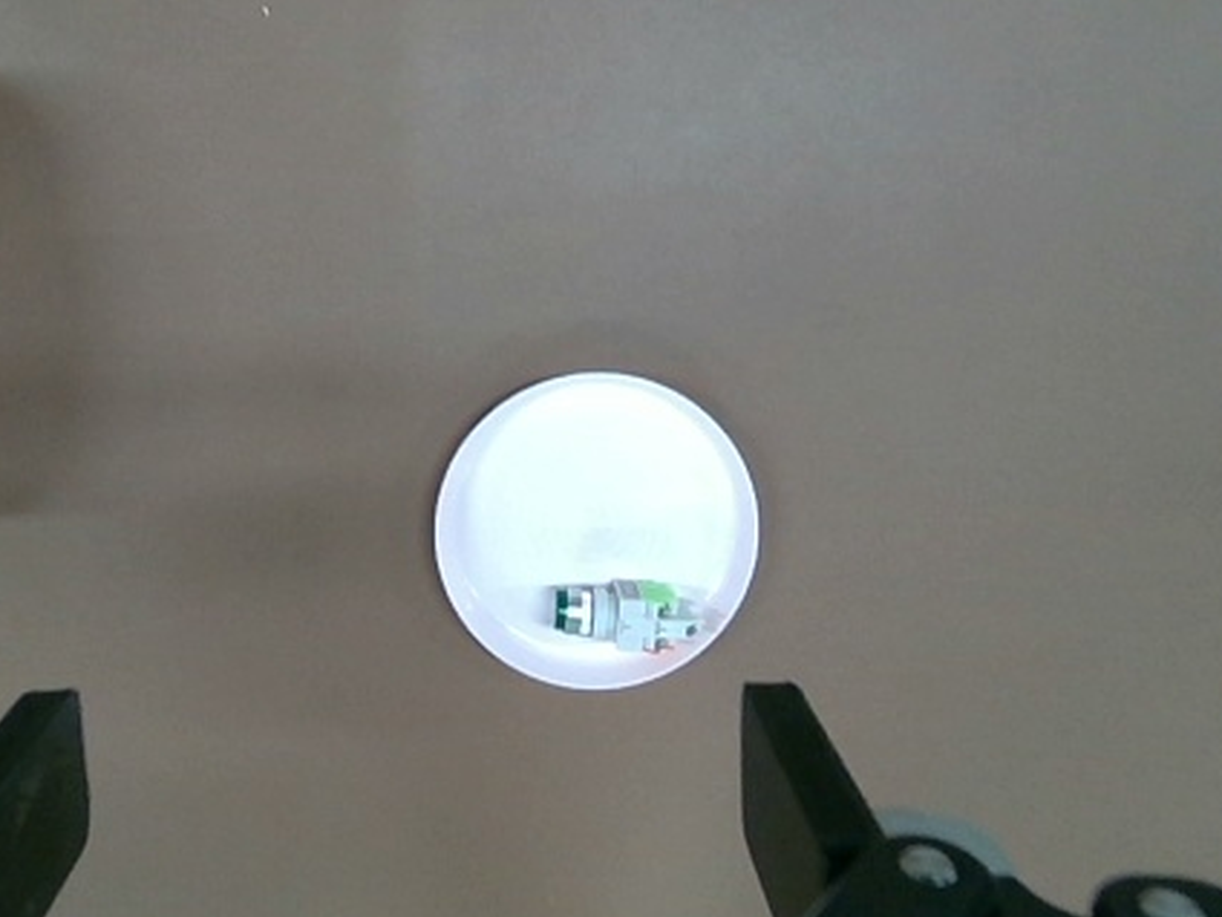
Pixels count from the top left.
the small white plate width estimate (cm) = 18.3
